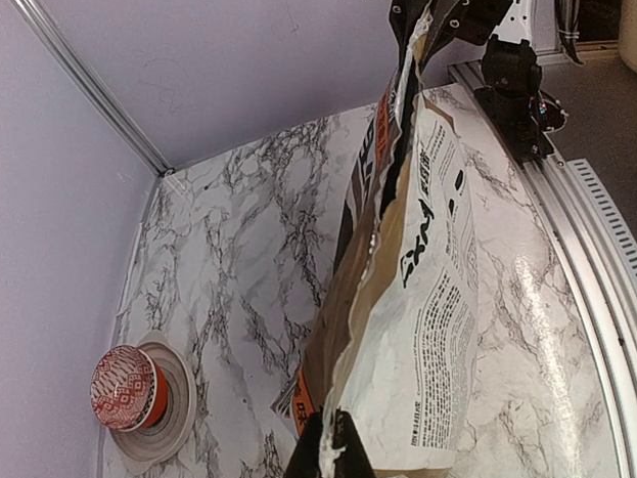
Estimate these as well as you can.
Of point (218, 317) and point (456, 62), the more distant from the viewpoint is point (456, 62).
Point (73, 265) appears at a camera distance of 20.4 in.
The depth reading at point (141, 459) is 14.8 in.
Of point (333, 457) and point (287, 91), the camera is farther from point (287, 91).
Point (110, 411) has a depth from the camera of 15.0 in.
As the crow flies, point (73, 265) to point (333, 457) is 25.1 in.
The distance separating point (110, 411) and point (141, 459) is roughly 3.2 in.
